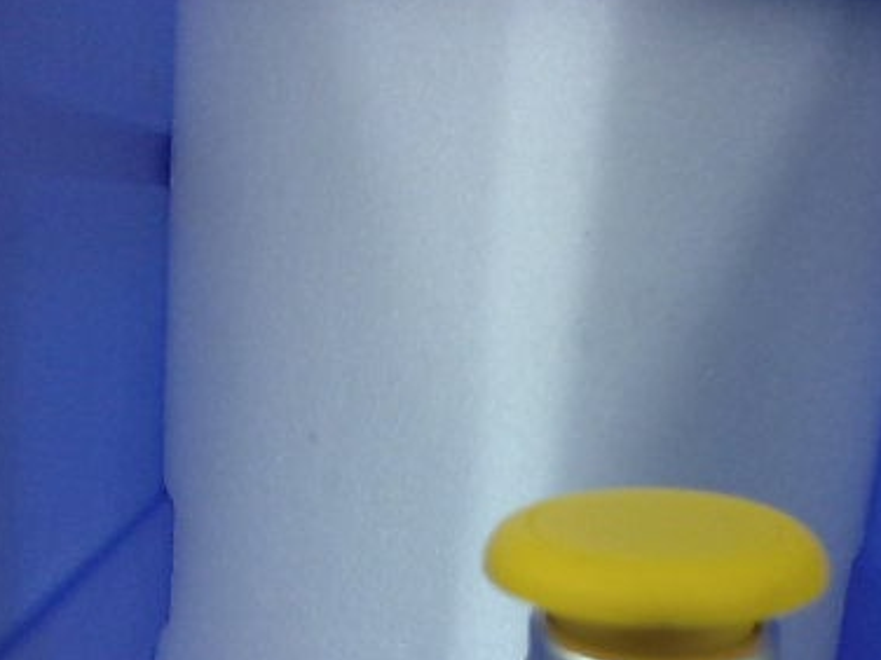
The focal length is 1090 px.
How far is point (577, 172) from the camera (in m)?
0.264
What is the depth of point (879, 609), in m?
0.276
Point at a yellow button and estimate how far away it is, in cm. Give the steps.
Position in the image: (645, 562)
Endpoints: (486, 556), (827, 577)
Apparent span = √((827 − 486)² + (577 − 556)²) = 342 px
True span ≈ 4.6 cm
Distance from the camera = focal length × true span / apparent span = 1090 × 4.6 / 342 = 14.7 cm
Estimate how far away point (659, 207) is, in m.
0.267
